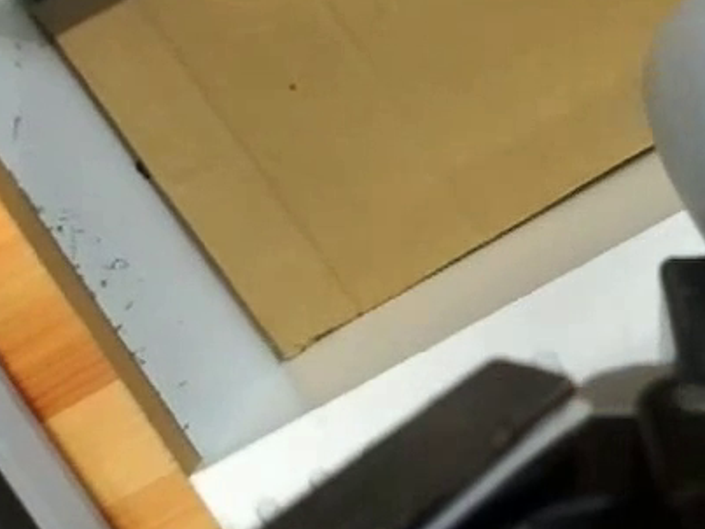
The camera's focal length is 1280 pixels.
- Camera distance of the surface at (140, 41)?
[a] 4.1cm
[b] 43.9cm
[c] 9.1cm
[d] 20.0cm
- [b]
- Camera distance of the surface at (207, 128)?
[a] 451.5cm
[b] 44.6cm
[c] 208.8cm
[d] 96.6cm
- [b]
- Camera distance of the surface at (203, 487)?
[a] 96.6cm
[b] 154.4cm
[c] 37.8cm
[d] 60.4cm
- [c]
- Camera distance of the surface at (355, 377)?
[a] 37.2cm
[b] 58.0cm
- [a]
- Camera distance of the surface at (592, 282)?
[a] 33.8cm
[b] 19.3cm
- [a]
- Camera distance of the surface at (364, 303)?
[a] 45.8cm
[b] 90.7cm
[c] 23.1cm
[d] 179.8cm
- [a]
